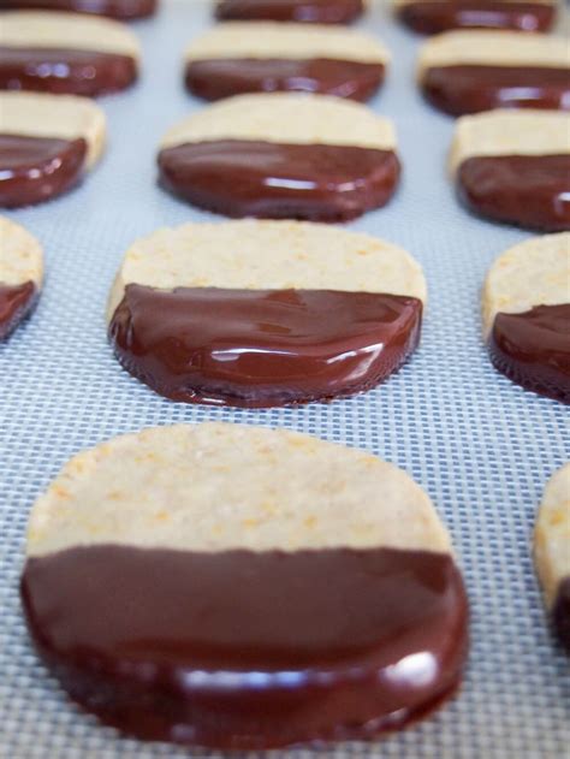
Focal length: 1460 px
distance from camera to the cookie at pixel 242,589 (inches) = 6.5
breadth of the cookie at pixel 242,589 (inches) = 2.0
